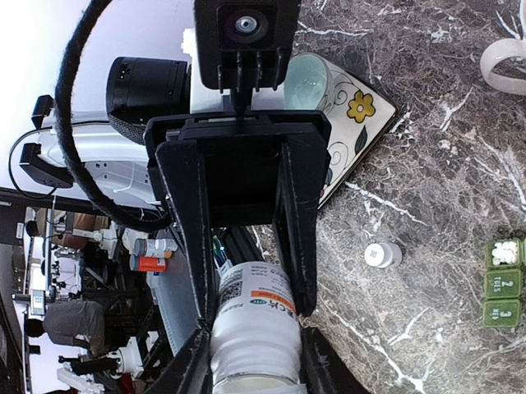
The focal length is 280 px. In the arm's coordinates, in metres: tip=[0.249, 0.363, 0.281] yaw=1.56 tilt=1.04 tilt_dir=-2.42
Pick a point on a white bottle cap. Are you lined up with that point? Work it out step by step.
White bottle cap: at (384, 254)
Where the gripper would land if lowered straight down: (256, 340)
Offset right in the picture ~ -0.046 m (as if seen from straight overhead; perspective puts the point's pixel right of the landing spot)
Offset up in the picture ~ 0.036 m
Picture right, in the arm's axes = (cos(yaw), sin(yaw)) = (cos(1.56), sin(1.56)) = (0.011, 1.000)
Picture up, in the arm's axes = (-sin(yaw), cos(yaw)) = (-1.000, 0.011)
Move = offset right * picture right + offset up * picture up = -0.046 * (0.011, 1.000) + 0.036 * (-1.000, 0.011) = (-0.037, -0.046) m
Target = tip + move = (0.249, 0.363) + (-0.037, -0.046) = (0.212, 0.317) m
Length of the move = sqrt((-0.037)**2 + (-0.046)**2) = 0.059 m
Lined up (within 0.02 m)? 0.059 >= 0.02, so no
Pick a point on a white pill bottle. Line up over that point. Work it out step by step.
White pill bottle: at (256, 336)
Where the gripper would land if lowered straight down: (256, 340)
Offset right in the picture ~ 0.014 m
Offset up in the picture ~ 0.006 m
Picture right, in the arm's axes = (cos(yaw), sin(yaw)) = (cos(1.56), sin(1.56)) = (0.011, 1.000)
Picture up, in the arm's axes = (-sin(yaw), cos(yaw)) = (-1.000, 0.011)
Move = offset right * picture right + offset up * picture up = 0.014 * (0.011, 1.000) + 0.006 * (-1.000, 0.011) = (-0.006, 0.014) m
Target = tip + move = (0.249, 0.363) + (-0.006, 0.014) = (0.243, 0.377) m
Length of the move = sqrt((-0.006)**2 + 0.014**2) = 0.015 m
Lined up to begin with (within 0.02 m)? 0.015 < 0.02, so yes
